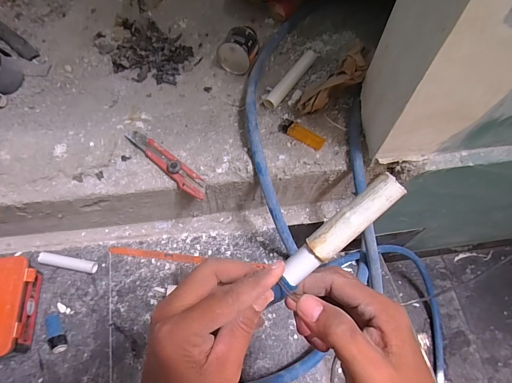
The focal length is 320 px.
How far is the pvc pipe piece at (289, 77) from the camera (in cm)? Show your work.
Endpoints: (315, 52), (266, 107)
Real span ~ 13.9 cm
Span in the image = sqrt((315 - 266)**2 + (107 - 52)**2) = 74 px
Depth = focal length * real span / span in the image = 320 * 13.9 / 74 = 60.1 cm
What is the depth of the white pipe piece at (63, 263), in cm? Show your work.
Endpoints: (37, 257), (97, 268)
Real span ~ 10.8 cm
Span in the image = sqrt((97 - 37)**2 + (268 - 257)**2) = 61 px
Depth = focal length * real span / span in the image = 320 * 10.8 / 61 = 56.7 cm
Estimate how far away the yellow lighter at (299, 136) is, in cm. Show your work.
Endpoints: (280, 122), (323, 145)
Real span ~ 8.3 cm
Span in the image = sqrt((323 - 280)**2 + (145 - 122)**2) = 49 px
Depth = focal length * real span / span in the image = 320 * 8.3 / 49 = 54.2 cm
